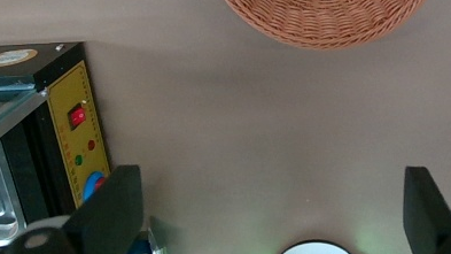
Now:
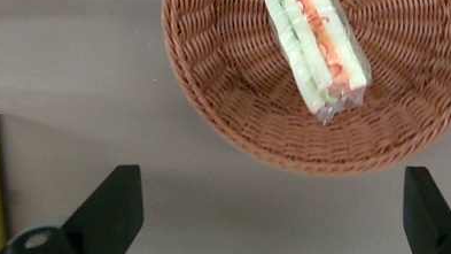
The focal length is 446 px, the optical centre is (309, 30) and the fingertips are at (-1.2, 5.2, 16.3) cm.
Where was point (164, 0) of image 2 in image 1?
out of view
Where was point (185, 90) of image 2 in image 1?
out of view
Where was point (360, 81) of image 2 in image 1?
out of view
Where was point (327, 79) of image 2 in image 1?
out of view
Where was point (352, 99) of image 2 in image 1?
out of view
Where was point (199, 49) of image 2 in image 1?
out of view
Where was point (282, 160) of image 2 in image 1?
[303, 40]
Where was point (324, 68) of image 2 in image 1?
out of view
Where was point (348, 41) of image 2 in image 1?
out of view
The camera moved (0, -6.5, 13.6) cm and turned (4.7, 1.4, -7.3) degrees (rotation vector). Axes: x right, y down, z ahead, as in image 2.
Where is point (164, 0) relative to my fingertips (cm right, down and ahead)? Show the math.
Match in image 1: out of view, so can't triangulate
Estimated depth ~ 38.4 cm
Right of the camera = (x - centre x) * depth / focal length = (164 - 309) * 38.4 / 446 = -12.5 cm
Down from the camera = (y - centre y) * depth / focal length = (0 - 30) * 38.4 / 446 = -2.6 cm
From the fingertips = (right, down, depth) - fingertips = (-12.5, -2.6, 38.4) - (-1.2, 5.2, 16.3) = (-11.3, -7.8, 22.1) cm
If I closed now, would that point be between the fingertips? no
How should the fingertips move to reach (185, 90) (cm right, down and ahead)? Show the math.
Match in image 1: out of view, so can't triangulate
Estimated depth ~ 40.5 cm
Right of the camera = (x - centre x) * depth / focal length = (185 - 309) * 40.5 / 446 = -11.3 cm
Down from the camera = (y - centre y) * depth / focal length = (90 - 30) * 40.5 / 446 = 5.4 cm
From the fingertips = (right, down, depth) - fingertips = (-11.3, 5.4, 40.5) - (-1.2, 5.2, 16.3) = (-10.1, 0.2, 24.2) cm
If I closed now, would that point be between the fingertips? no
